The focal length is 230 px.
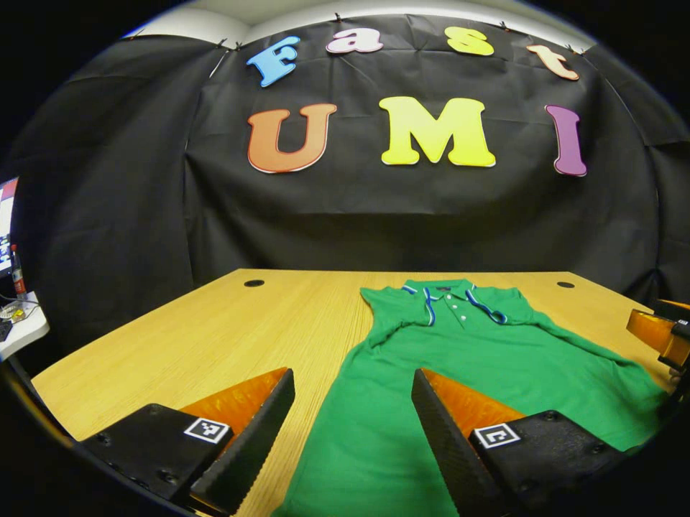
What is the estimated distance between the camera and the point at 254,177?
64.4cm

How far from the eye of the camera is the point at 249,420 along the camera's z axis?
6.4 cm

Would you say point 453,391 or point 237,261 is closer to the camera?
point 453,391

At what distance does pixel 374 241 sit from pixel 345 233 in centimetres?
8.6

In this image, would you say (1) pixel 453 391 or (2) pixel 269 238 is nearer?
(1) pixel 453 391

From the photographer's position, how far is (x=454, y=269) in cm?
64.4

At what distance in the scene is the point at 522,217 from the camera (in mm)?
576

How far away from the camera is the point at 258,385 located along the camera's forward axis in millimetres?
92

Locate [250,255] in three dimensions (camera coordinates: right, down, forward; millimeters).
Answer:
(-309, -12, 708)

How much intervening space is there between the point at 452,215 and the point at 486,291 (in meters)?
0.286

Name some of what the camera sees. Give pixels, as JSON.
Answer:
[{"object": "worktop", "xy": [205, 330]}, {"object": "shirt", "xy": [471, 374]}]

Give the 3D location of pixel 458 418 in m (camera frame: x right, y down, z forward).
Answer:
(0.047, 0.077, 0.065)

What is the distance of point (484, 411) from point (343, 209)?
623 mm

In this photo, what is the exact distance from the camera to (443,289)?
18.63 inches

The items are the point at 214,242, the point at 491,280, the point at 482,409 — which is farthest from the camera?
the point at 214,242

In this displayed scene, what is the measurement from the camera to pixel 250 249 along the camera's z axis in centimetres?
70.3

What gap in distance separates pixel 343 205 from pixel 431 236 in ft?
0.889

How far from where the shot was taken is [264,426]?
66mm
